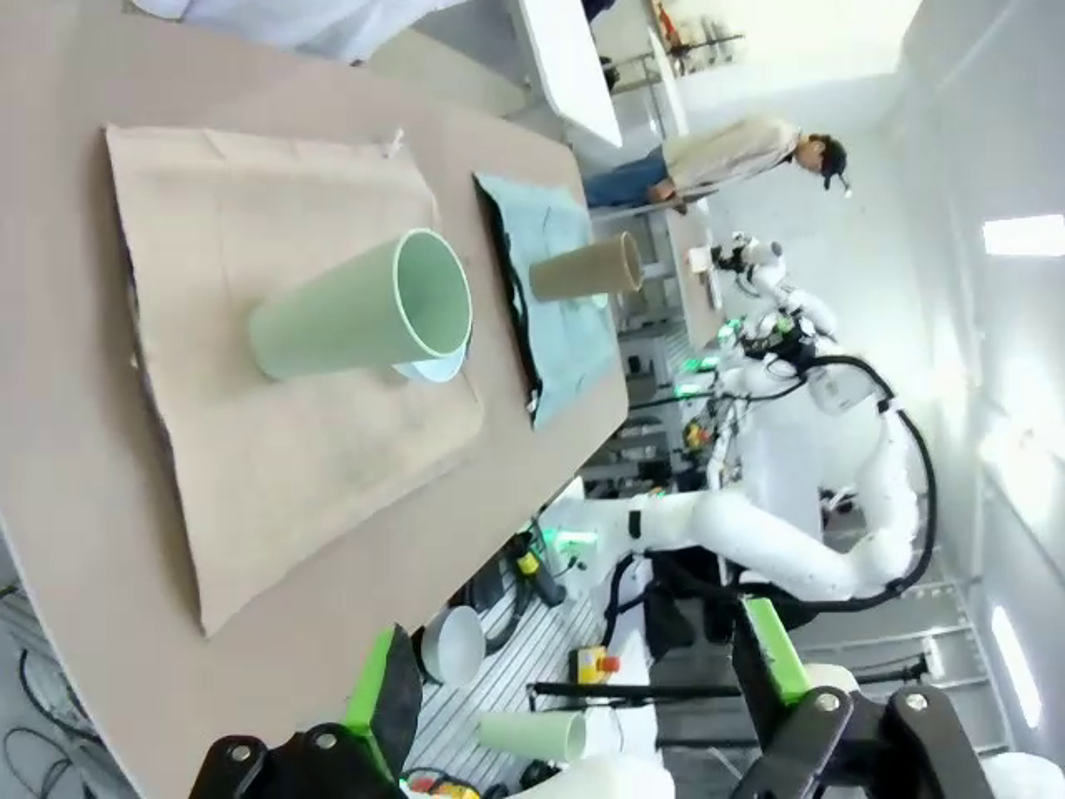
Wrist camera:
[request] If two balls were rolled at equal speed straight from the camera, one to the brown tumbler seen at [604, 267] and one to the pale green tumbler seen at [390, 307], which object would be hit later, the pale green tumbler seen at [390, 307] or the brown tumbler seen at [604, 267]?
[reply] the brown tumbler
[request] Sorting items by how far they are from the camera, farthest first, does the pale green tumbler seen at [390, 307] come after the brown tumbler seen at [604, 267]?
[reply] yes
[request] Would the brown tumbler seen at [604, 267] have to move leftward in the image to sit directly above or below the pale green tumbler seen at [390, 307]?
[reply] yes
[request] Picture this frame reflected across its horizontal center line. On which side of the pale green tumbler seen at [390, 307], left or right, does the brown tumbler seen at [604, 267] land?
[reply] right
